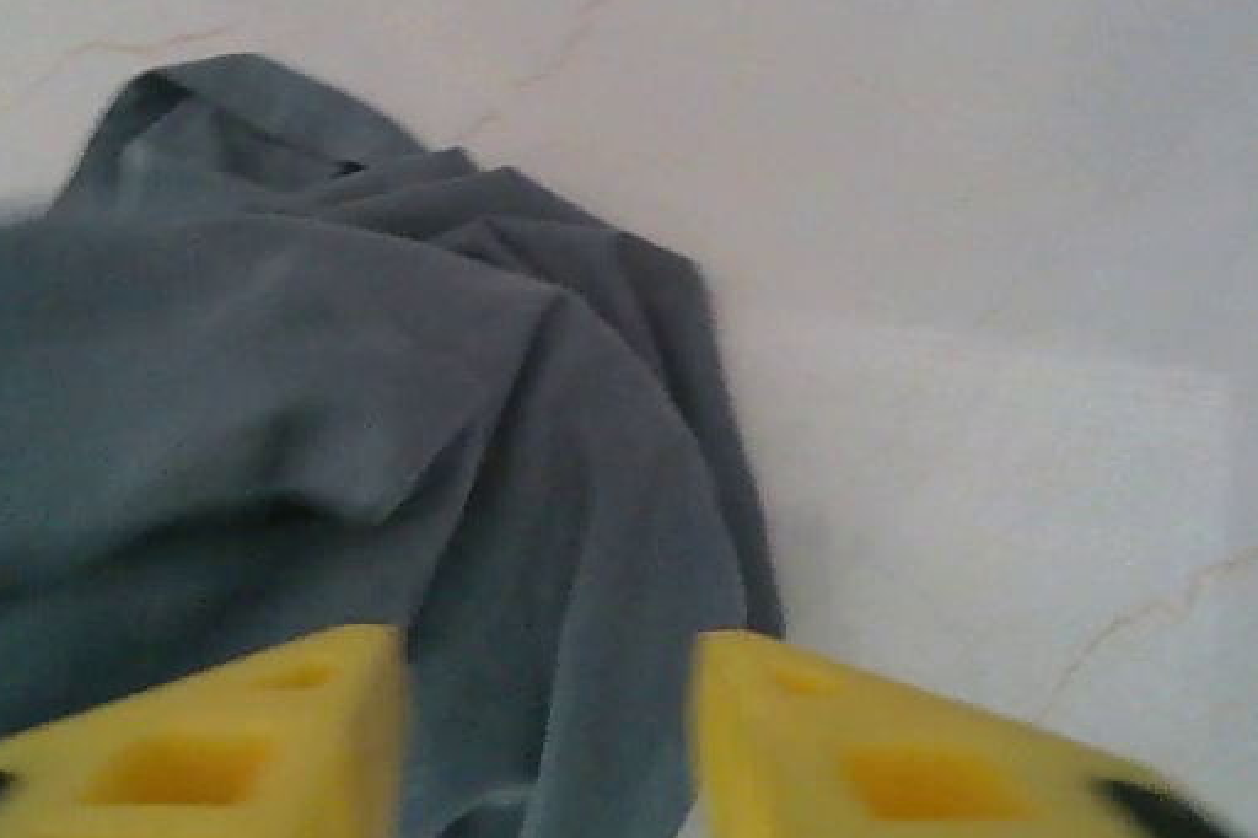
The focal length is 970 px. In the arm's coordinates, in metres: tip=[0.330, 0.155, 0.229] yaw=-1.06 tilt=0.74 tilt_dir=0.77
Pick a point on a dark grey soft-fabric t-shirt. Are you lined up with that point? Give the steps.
Dark grey soft-fabric t-shirt: pixel (406, 372)
Where the gripper would land if lowered vertically: (681, 611)
Offset right in the image ≈ -0.053 m
Offset up in the image ≈ 0.051 m
Image right, in the arm's axes = (cos(yaw), sin(yaw)) = (cos(-1.06), sin(-1.06)) = (0.489, -0.872)
Image up, in the arm's axes = (-sin(yaw), cos(yaw)) = (0.872, 0.489)
Move = offset right × image right + offset up × image up = -0.053 × (0.489, -0.872) + 0.051 × (0.872, 0.489) = (0.019, 0.071) m
New position = tip + move = (0.330, 0.155) + (0.019, 0.071) = (0.349, 0.226) m
Length of the move = √(0.019² + 0.071²) = 0.073 m
Lined up (within 0.02 m)? 0.073 ≥ 0.02, so no
